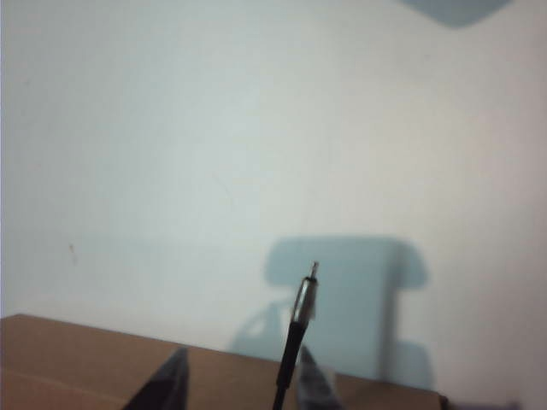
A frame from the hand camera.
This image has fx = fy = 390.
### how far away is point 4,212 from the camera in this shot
~11.9 inches

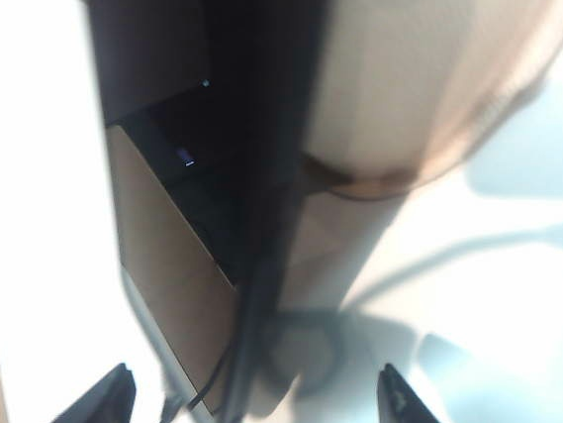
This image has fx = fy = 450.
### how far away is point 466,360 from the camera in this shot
~4.6 inches

